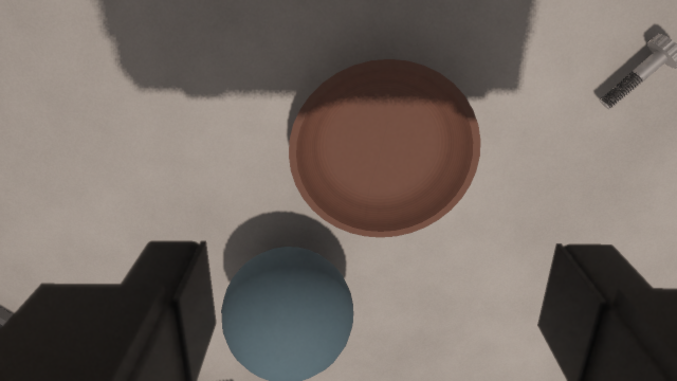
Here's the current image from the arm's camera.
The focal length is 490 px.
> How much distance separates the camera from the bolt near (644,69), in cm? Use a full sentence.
The depth of the bolt near (644,69) is 18.7 cm.
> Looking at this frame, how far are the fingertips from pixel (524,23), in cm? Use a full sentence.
From the fingertips, the distance to pixel (524,23) comes to 12.7 cm.
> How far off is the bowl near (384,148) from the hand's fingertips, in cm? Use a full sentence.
The Euclidean distance from the gripper fingertips to the bowl near (384,148) is 9.9 cm.
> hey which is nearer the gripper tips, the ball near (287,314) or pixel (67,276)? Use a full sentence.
Between the ball near (287,314) and pixel (67,276), the end effector is closest to the ball near (287,314).
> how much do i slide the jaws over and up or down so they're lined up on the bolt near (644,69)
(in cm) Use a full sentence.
Before approaching the bolt near (644,69), the arm must first move 10.6 cm right and 3.1 cm up.
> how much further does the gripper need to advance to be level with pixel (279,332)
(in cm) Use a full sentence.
The fingertips would come level with pixel (279,332) after a forward move of 4.9 cm.
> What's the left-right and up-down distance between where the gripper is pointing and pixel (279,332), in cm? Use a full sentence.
To line the gripper up with pixel (279,332), it should move 3.2 cm left and 5.8 cm down.
